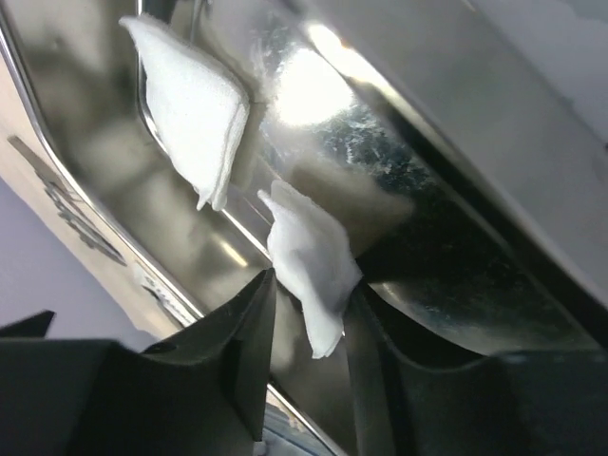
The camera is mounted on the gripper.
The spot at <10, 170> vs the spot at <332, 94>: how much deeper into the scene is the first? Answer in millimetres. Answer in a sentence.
The spot at <10, 170> is 471 mm farther back.

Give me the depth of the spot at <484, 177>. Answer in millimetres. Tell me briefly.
Roughly 89 mm.

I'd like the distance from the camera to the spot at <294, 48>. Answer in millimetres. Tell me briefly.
97 mm or so.

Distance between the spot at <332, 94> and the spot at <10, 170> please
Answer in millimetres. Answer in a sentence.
I'd say 669 mm.

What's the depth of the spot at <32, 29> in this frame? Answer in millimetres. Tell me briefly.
Around 110 mm.

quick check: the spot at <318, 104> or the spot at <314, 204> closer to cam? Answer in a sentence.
I'd say the spot at <318, 104>.

